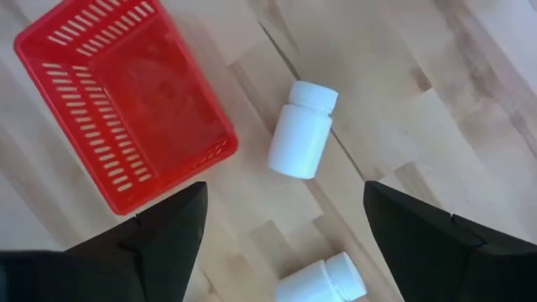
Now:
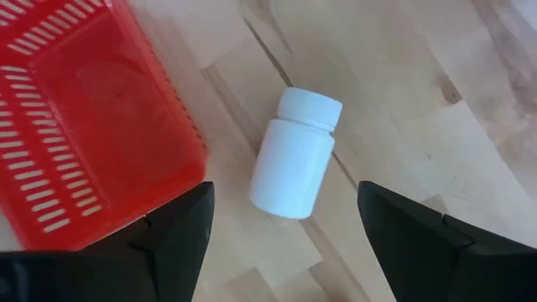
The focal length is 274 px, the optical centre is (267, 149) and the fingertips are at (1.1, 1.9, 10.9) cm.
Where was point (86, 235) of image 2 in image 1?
[143, 196]
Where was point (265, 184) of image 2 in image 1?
[281, 153]
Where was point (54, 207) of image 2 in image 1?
[121, 174]
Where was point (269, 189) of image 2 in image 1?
[284, 156]
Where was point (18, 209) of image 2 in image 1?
[99, 174]
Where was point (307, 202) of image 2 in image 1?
[311, 167]
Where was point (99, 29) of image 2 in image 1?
[147, 32]
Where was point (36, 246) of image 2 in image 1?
[114, 201]
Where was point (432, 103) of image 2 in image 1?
[408, 90]
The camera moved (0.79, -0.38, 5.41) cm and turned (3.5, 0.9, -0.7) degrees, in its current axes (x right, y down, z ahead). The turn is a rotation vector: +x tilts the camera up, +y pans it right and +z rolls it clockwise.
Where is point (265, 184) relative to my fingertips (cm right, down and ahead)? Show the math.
In image 1: (281, 153)
Lens distortion: small
Without the rotation = (281, 153) rotated by (-3.5, -0.9, 0.7) degrees = (277, 170)
Parallax in y = 170 - 184 = -14 px
Pixels from centre = 170 - 149 = 21 px
Depth = (focal length × move down - pixels from centre × move ahead) / parallax = (274 × (-0.38) - 21 × 5.41) / (-14) = (-104.12 - 113.61) / (-14) = -217.73 / (-14) = 15.6 cm
Right of the camera = (x - centre x) × depth / focal length = (265 - 267) × 15.6 / 274 = -0.1 cm
Down from the camera = (y - centre y) × depth / focal length = (184 - 149) × 15.6 / 274 = 2.0 cm
From the fingertips = (right, down, depth) - fingertips = (-0.1, 2.0, 15.6) - (1.1, 1.9, 10.9) = (-1.2, 0.1, 4.7) cm
Would the fingertips close on that exact spot? no
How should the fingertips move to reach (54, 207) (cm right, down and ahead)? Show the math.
In image 1: (121, 174)
Lens distortion: small
Without the rotation = (121, 174) rotated by (-3.5, -0.9, 0.7) degrees = (114, 189)
Parallax in x = 114 - 54 = 60 px
Pixels from centre = 114 - 267 = -153 px
Depth = (focal length × move right - pixels from centre × move ahead) / parallax = (274 × 0.79 - (-153) × 5.41) / 60 = (216.46 - (-827.73)) / 60 = 1044.19 / 60 = 17.4 cm
Right of the camera ≈ -13.7 cm
Down from the camera ≈ 3.7 cm
From the fingertips = (right, down, depth) - fingertips = (-13.7, 3.7, 17.4) - (1.1, 1.9, 10.9) = (-14.8, 1.8, 6.5) cm
Would the fingertips close on that exact spot? no
